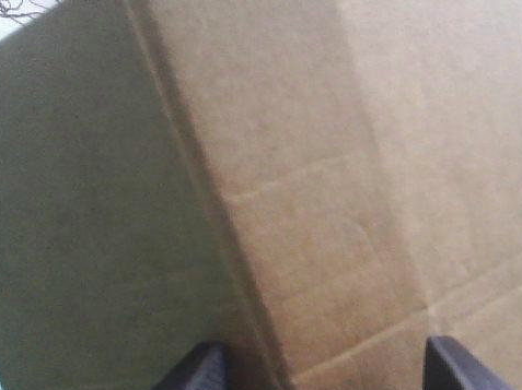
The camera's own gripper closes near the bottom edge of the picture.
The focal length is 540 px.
fingertip distance (the brown cardboard box near 413,164)	59mm
